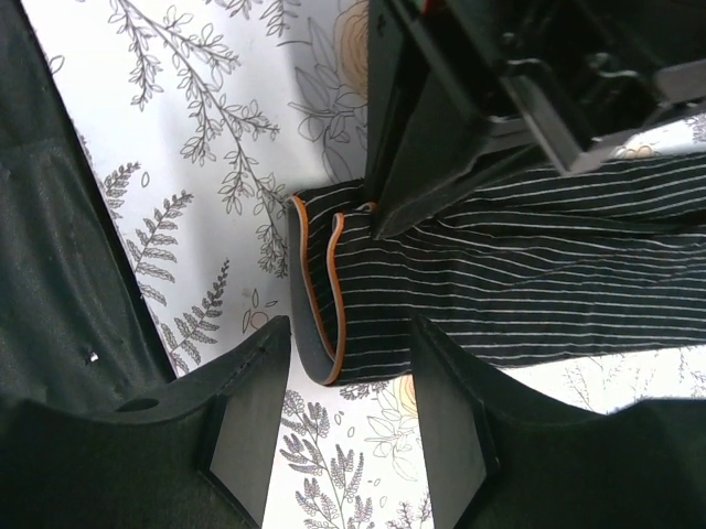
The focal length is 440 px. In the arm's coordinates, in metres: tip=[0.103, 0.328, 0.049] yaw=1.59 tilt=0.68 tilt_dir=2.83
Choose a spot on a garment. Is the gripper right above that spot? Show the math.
Garment: at (549, 267)
Going straight down, the gripper lands at: (347, 322)
Gap right in the image: about 0.093 m
Gap up in the image: about 0.011 m
Image right, in the arm's axes = (cos(yaw), sin(yaw)) = (cos(1.59), sin(1.59)) = (-0.019, 1.000)
Image up, in the arm's axes = (-sin(yaw), cos(yaw)) = (-1.000, -0.019)
Move = gap right * image right + gap up * image up = 0.093 * (-0.019, 1.000) + 0.011 * (-1.000, -0.019) = (-0.013, 0.093) m
Goal = tip + move = (0.103, 0.328) + (-0.013, 0.093) = (0.090, 0.421) m
Length of the move = sqrt((-0.013)^2 + 0.093^2) = 0.094 m
Lined up (within 0.02 m)? 0.094 >= 0.02, so no
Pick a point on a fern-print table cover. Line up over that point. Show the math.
Fern-print table cover: at (212, 107)
Going straight down, the gripper lands at: (347, 322)
Gap right in the image: about -0.042 m
Gap up in the image: about 0.074 m
Image right, in the arm's axes = (cos(yaw), sin(yaw)) = (cos(1.59), sin(1.59)) = (-0.019, 1.000)
Image up, in the arm's axes = (-sin(yaw), cos(yaw)) = (-1.000, -0.019)
Move = gap right * image right + gap up * image up = -0.042 * (-0.019, 1.000) + 0.074 * (-1.000, -0.019) = (-0.073, -0.043) m
Goal = tip + move = (0.103, 0.328) + (-0.073, -0.043) = (0.030, 0.285) m
Length of the move = sqrt((-0.073)^2 + (-0.043)^2) = 0.085 m
Already lined up (within 0.02 m)? 0.085 >= 0.02, so no
